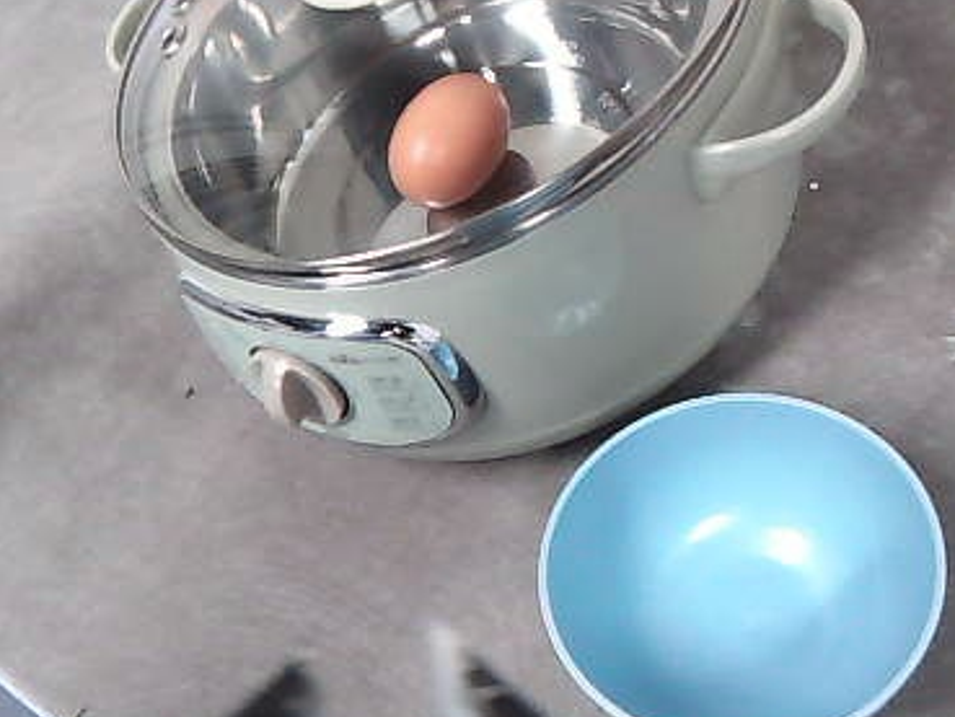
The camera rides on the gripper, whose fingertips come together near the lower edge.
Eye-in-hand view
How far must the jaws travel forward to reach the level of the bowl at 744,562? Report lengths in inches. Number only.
9.8
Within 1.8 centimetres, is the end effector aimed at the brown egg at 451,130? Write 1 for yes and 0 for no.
0
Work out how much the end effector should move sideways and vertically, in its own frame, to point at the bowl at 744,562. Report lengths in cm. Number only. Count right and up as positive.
(12.4, -10.8)
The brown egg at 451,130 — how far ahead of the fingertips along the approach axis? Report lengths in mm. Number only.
353
